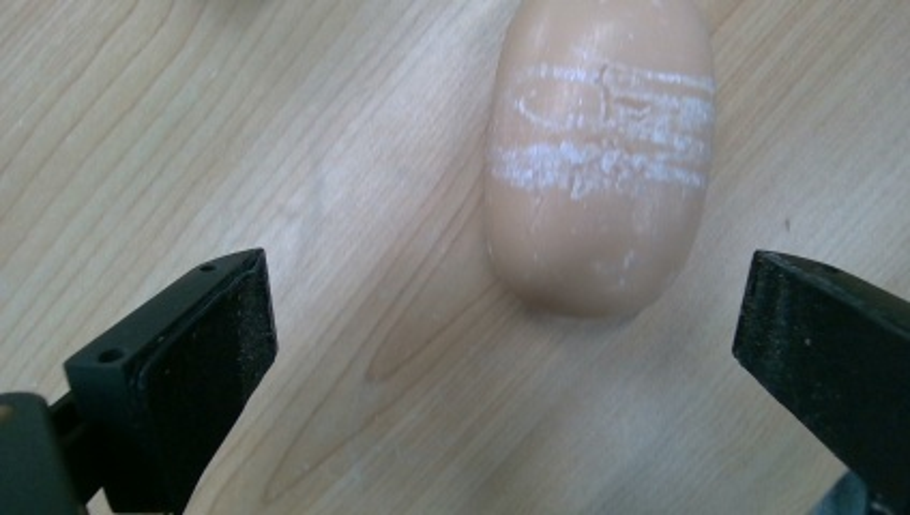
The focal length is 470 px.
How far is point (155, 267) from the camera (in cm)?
14.3
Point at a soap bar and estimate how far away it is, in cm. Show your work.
Pixel: (602, 162)
Endpoints: (486, 158), (709, 158)
Span in the image = 709 − 486 = 223 px
True span ≈ 5.6 cm
Depth = focal length × true span / span in the image = 470 × 5.6 / 223 = 11.8 cm
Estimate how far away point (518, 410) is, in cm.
14.3
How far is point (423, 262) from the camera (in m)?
0.142
